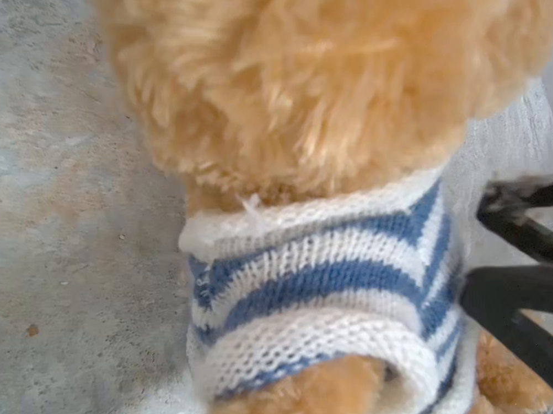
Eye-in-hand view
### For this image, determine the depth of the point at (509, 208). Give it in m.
It's roughly 0.14 m from the lens.

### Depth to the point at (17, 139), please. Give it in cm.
I'd estimate 15 cm.

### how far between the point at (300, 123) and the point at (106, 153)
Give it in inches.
They're about 5 in apart.

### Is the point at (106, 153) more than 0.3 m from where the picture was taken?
no

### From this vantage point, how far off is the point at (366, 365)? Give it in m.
It's 0.07 m away.

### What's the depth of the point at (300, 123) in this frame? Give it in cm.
It's roughly 7 cm from the lens.

